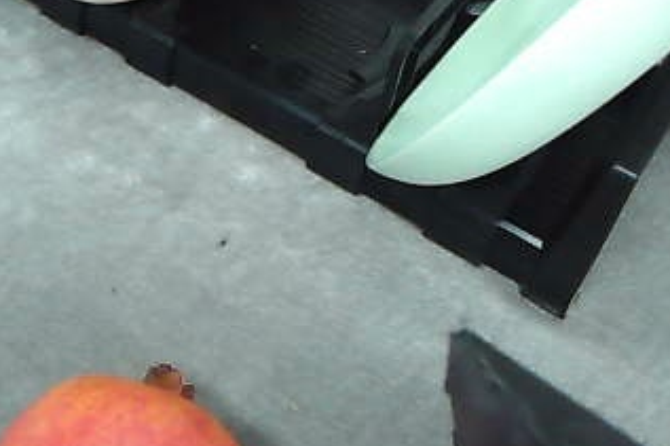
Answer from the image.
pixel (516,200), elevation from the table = 0.03 metres.
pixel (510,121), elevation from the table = 0.11 metres.
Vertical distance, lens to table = 0.30 metres.
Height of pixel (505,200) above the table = 0.03 metres.
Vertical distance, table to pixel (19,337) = 0.00 metres.
